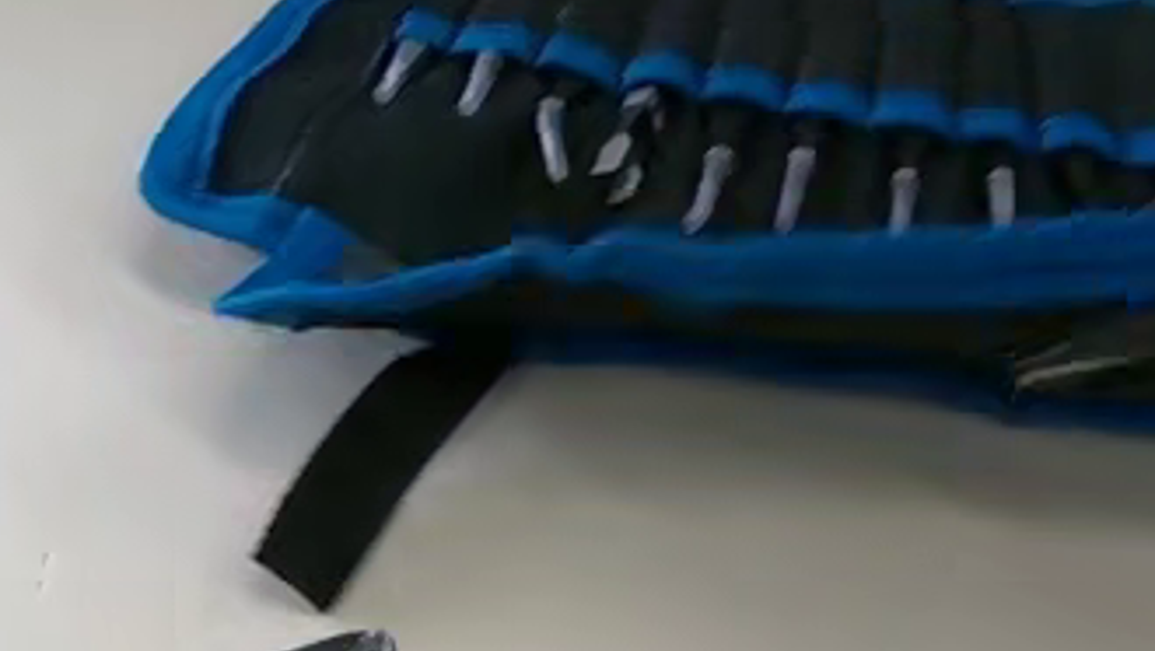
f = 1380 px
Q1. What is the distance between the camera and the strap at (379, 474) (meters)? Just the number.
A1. 0.205

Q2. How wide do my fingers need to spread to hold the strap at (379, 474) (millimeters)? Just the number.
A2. 15

